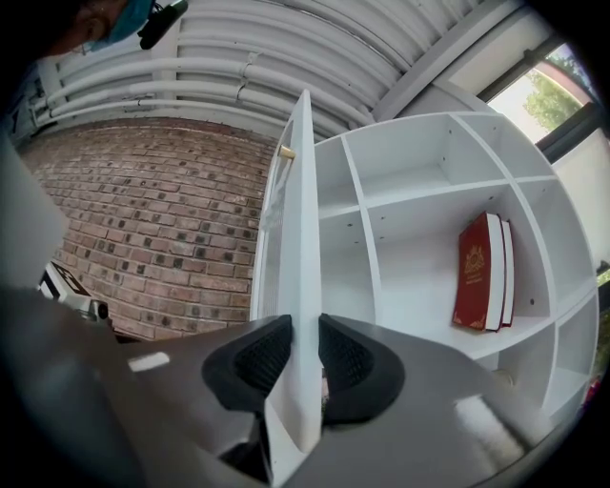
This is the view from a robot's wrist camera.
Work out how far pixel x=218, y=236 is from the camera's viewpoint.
Pixel x=218, y=236 sits about 58.7 cm away.
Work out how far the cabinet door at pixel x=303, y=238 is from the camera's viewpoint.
The cabinet door at pixel x=303, y=238 sits about 11.8 cm away.
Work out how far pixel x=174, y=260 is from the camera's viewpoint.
Pixel x=174, y=260 sits about 47.2 cm away.
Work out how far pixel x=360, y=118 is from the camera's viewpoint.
Pixel x=360, y=118 sits about 80.9 cm away.
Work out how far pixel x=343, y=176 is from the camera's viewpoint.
Pixel x=343, y=176 sits about 57.6 cm away.
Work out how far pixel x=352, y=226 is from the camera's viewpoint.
Pixel x=352, y=226 sits about 36.5 cm away.
